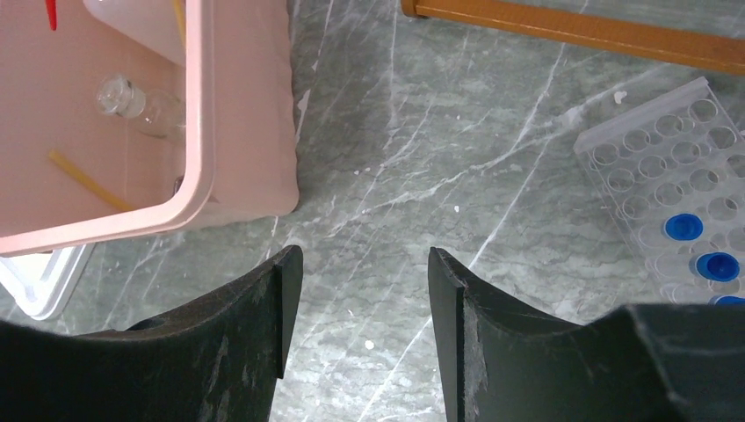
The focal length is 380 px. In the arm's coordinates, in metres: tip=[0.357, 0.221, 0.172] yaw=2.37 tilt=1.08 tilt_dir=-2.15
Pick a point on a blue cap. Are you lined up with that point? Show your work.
Blue cap: at (683, 226)
Going straight down, the gripper lands at: (443, 267)
Gap right in the image ~ 0.132 m
Gap up in the image ~ 0.017 m
Image right, in the arm's axes = (cos(yaw), sin(yaw)) = (cos(2.37), sin(2.37)) = (-0.717, 0.697)
Image up, in the arm's axes = (-sin(yaw), cos(yaw)) = (-0.697, -0.717)
Move = gap right * image right + gap up * image up = 0.132 * (-0.717, 0.697) + 0.017 * (-0.697, -0.717) = (-0.106, 0.080) m
New position = tip + move = (0.357, 0.221) + (-0.106, 0.080) = (0.251, 0.301) m
Distance to move = sqrt((-0.106)**2 + 0.080**2) = 0.133 m
Lined up (within 0.02 m)? 0.133 >= 0.02, so no
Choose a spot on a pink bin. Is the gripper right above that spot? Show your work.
Pink bin: at (234, 160)
Going straight down, the gripper lands at: (443, 267)
Gap right in the image ~ -0.112 m
Gap up in the image ~ 0.067 m
Image right, in the arm's axes = (cos(yaw), sin(yaw)) = (cos(2.37), sin(2.37)) = (-0.717, 0.697)
Image up, in the arm's axes = (-sin(yaw), cos(yaw)) = (-0.697, -0.717)
Move = gap right * image right + gap up * image up = -0.112 * (-0.717, 0.697) + 0.067 * (-0.697, -0.717) = (0.034, -0.126) m
New position = tip + move = (0.357, 0.221) + (0.034, -0.126) = (0.391, 0.095) m
Distance to move = sqrt(0.034**2 + (-0.126)**2) = 0.131 m
Lined up (within 0.02 m)? 0.131 >= 0.02, so no
